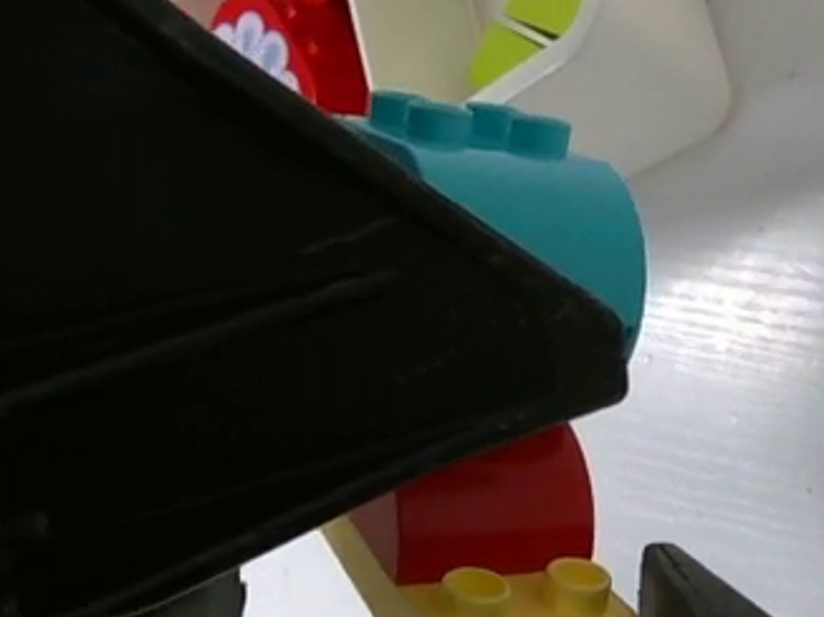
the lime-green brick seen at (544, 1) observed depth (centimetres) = 28.4
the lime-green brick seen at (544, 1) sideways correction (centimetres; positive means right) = +2.4
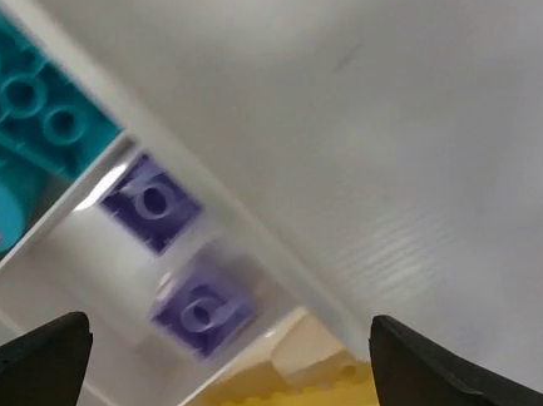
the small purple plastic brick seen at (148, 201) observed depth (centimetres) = 18.5
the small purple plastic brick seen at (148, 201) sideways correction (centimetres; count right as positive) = -3.2
